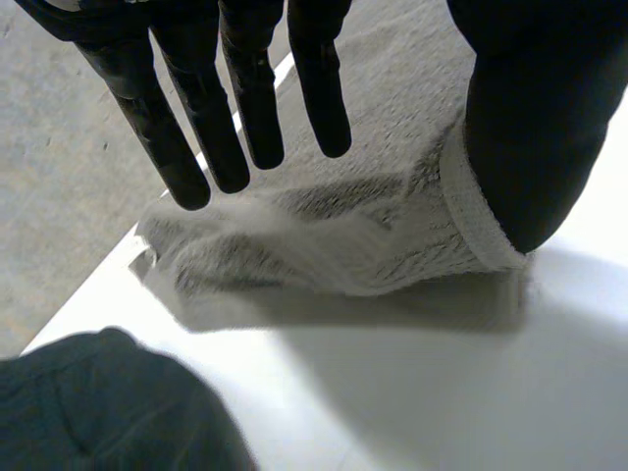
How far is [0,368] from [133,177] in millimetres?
408

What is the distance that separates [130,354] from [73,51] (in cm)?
47.8

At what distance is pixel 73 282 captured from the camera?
552 mm

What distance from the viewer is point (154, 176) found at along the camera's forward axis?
579 mm

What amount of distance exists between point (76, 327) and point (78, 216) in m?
0.188

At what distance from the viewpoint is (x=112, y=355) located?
0.684 ft

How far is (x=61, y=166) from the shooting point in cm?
51.8

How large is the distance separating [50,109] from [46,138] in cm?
3.9

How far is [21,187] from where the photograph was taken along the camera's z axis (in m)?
0.501

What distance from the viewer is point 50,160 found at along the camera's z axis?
20.11 inches

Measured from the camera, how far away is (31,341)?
0.538 meters

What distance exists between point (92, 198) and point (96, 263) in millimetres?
96

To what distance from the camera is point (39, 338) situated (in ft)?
1.697

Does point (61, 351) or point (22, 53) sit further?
point (22, 53)

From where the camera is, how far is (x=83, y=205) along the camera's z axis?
540mm

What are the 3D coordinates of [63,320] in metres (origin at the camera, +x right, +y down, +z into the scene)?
(-0.323, 0.105, 0.490)

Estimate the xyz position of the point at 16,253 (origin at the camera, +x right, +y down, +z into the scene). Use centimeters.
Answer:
(-40.1, 2.0, 51.2)

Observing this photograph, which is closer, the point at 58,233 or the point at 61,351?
the point at 61,351

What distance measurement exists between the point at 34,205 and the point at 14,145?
7.9 centimetres

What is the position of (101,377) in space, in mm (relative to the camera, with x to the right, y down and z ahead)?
(-107, 70, 192)
